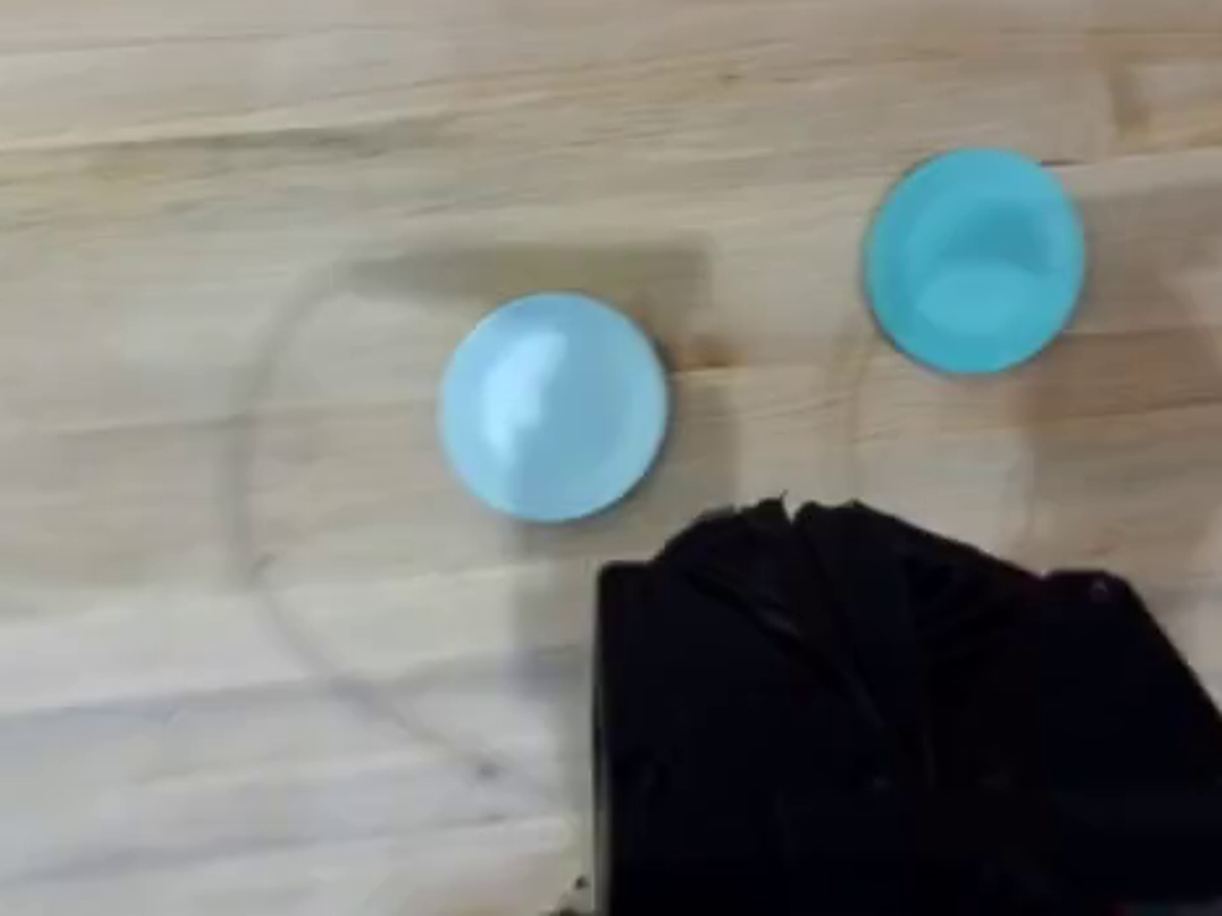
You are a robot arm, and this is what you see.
Along the viewing direction, how far away is the blue plate @ <556, 383>, in inches? Reply in plain English. -> It's roughly 19.3 inches from the lens.
Determine whether the blue plate @ <556, 383> is narrower than 7.8 inches. -> Yes.
